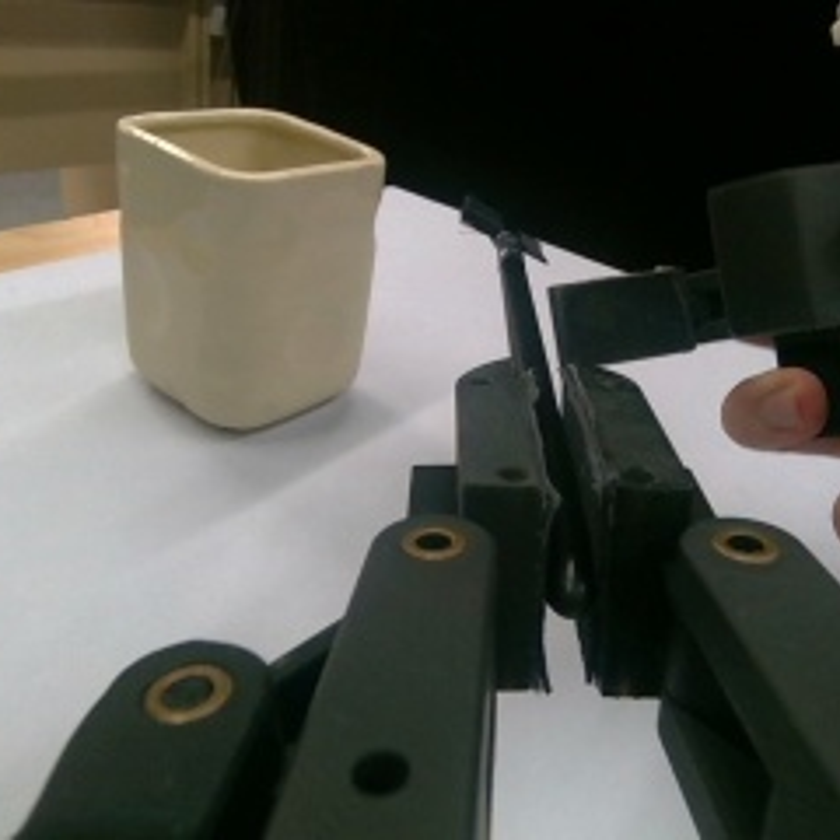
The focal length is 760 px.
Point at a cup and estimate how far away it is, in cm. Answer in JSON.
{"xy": [250, 190], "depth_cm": 25.3}
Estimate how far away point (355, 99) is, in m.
1.231
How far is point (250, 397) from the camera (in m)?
0.299
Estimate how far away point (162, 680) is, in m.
0.060
